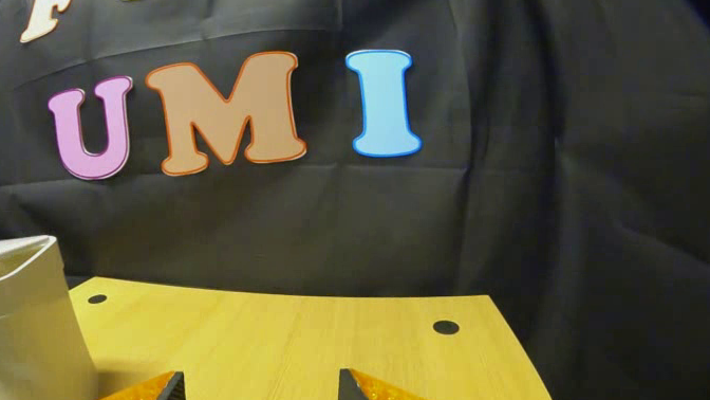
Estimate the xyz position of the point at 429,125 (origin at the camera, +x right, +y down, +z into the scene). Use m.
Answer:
(0.185, -0.203, 0.806)

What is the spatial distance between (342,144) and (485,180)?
0.37m

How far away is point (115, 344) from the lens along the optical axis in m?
0.47

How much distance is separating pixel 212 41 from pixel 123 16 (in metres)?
0.32

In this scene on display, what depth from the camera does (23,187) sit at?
67.8cm

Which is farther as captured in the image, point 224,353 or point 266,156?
point 266,156

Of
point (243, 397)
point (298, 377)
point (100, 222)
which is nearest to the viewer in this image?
point (243, 397)

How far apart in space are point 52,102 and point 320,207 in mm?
833

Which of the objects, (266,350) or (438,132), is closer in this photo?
(266,350)

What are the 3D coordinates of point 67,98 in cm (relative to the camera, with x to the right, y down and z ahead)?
(-74.2, -36.6, 67.5)

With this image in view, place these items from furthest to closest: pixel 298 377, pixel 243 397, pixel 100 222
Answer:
pixel 100 222, pixel 298 377, pixel 243 397

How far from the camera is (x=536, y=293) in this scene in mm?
897

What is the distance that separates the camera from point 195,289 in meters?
0.75

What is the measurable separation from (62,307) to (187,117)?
22.76 inches

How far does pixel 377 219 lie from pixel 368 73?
1.276 feet

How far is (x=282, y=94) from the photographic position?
0.75m

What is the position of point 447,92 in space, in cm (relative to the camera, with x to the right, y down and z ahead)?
(24.0, -29.9, 80.3)

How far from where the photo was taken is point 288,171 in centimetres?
78.3

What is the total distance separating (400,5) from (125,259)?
105.8cm

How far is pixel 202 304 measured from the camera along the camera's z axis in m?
0.68

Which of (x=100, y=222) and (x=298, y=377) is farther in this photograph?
(x=100, y=222)

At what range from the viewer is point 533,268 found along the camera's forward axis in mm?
883

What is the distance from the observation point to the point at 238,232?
78.4 centimetres
